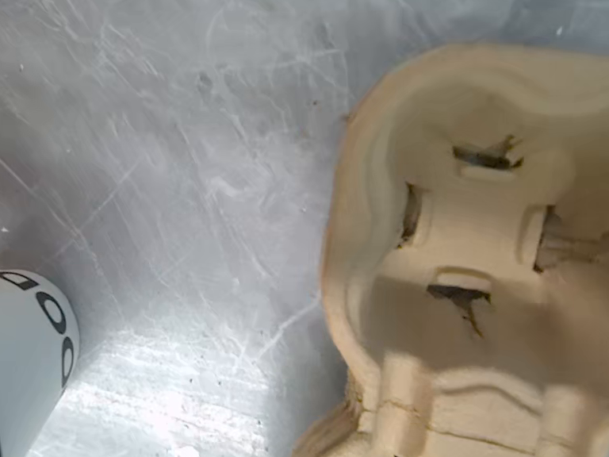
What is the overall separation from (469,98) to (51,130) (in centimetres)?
16.6

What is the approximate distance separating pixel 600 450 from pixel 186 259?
152 millimetres

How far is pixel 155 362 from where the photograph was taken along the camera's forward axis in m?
0.235

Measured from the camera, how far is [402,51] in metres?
0.230

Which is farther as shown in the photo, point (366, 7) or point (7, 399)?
point (366, 7)

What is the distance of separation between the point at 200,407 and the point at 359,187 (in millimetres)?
129

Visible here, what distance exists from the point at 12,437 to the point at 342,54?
0.180 meters

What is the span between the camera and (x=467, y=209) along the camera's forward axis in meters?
0.210

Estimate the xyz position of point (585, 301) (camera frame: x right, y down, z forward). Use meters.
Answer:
(0.086, 0.022, 0.198)

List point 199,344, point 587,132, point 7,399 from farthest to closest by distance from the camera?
point 199,344, point 587,132, point 7,399

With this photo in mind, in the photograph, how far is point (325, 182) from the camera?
0.232m

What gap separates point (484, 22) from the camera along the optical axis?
231mm

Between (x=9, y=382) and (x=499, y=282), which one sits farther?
(x=499, y=282)

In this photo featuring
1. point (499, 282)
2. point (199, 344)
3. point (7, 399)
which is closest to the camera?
point (7, 399)

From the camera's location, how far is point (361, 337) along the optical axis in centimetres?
17.4

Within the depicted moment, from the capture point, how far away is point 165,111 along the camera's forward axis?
0.735 feet

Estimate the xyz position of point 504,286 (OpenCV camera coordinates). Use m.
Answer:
(0.068, 0.019, 0.214)

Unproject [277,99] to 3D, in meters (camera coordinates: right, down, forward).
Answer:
(-0.013, -0.051, 0.227)

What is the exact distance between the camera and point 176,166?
22.7 cm

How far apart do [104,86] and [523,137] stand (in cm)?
16.0

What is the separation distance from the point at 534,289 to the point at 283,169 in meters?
0.100

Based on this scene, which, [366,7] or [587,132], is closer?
[587,132]

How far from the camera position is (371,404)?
0.583 feet
